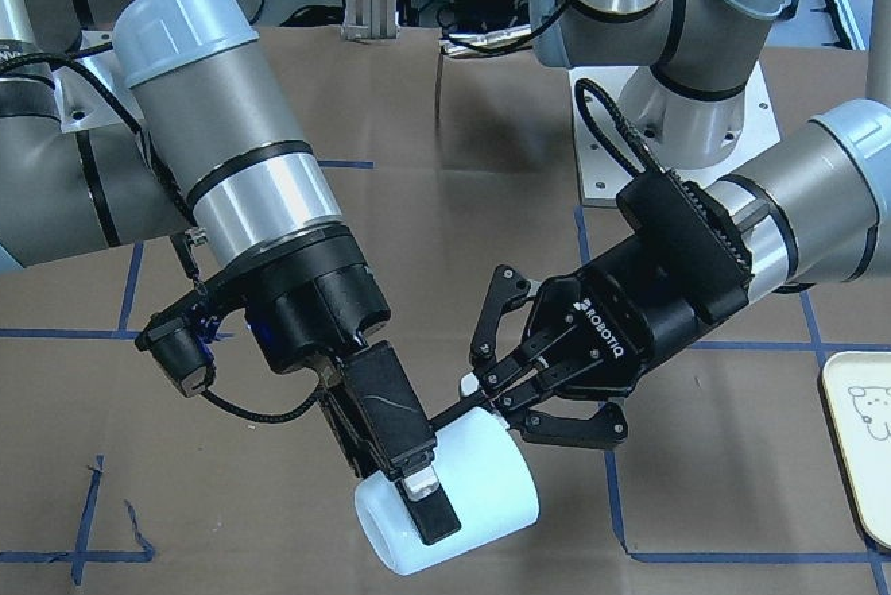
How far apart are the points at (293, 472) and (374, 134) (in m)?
0.450
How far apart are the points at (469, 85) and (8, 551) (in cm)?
73.6
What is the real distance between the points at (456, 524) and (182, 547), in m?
0.435
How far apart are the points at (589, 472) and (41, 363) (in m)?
0.556
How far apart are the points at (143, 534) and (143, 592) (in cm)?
5.3
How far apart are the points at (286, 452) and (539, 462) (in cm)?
24.5
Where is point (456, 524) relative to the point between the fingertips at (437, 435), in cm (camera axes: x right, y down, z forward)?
1.0, 4.6, -5.2
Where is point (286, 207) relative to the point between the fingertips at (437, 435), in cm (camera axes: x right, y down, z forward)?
-8.0, -12.1, -5.0
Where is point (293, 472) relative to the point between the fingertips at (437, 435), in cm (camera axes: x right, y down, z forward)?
-13.7, 4.2, 34.6
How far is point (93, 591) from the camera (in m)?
0.826
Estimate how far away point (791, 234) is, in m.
0.544
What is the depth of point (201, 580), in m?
0.836
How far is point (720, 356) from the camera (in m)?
0.985
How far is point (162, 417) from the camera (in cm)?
91.1
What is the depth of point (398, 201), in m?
1.068
